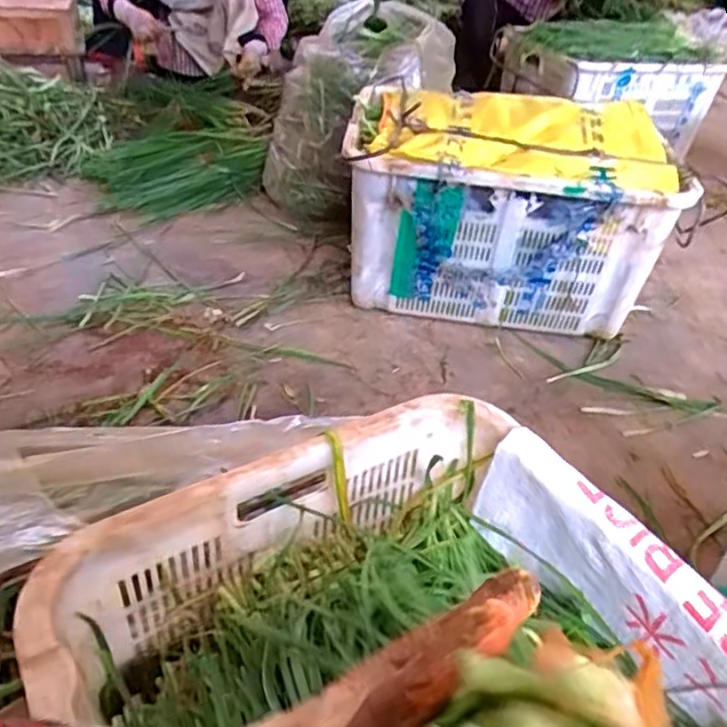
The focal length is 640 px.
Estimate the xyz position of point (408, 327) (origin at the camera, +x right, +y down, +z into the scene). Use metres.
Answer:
(0.100, -0.080, 1.412)

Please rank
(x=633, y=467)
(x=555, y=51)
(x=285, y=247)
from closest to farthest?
1. (x=633, y=467)
2. (x=285, y=247)
3. (x=555, y=51)

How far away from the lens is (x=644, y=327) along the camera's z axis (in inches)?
58.27

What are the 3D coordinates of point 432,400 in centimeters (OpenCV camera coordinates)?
(7.3, 3.9, 67.0)

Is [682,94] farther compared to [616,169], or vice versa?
[682,94]

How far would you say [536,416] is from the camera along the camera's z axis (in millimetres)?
1221

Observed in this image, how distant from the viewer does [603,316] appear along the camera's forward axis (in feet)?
4.52

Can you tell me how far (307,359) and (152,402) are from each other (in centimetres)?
31.2

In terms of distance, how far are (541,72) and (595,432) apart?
153.9 cm

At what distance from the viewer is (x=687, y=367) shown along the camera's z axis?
136.5 cm

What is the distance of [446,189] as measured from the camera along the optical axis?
3.980 ft

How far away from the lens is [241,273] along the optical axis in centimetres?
147.6

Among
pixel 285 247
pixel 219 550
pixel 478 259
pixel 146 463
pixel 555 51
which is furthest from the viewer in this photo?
pixel 555 51

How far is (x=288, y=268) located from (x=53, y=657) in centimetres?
119.8

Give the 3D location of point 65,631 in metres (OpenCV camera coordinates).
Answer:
(-0.232, 0.209, 0.495)

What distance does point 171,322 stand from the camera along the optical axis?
1.31 meters

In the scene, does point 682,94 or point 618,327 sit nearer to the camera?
point 618,327

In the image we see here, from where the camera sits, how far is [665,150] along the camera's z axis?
1338 mm

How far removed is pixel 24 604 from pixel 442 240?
1008 millimetres

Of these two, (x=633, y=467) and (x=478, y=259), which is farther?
(x=478, y=259)

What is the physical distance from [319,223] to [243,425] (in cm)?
109.1

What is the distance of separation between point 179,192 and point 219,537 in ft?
4.56

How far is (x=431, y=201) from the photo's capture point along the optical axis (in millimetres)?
1228
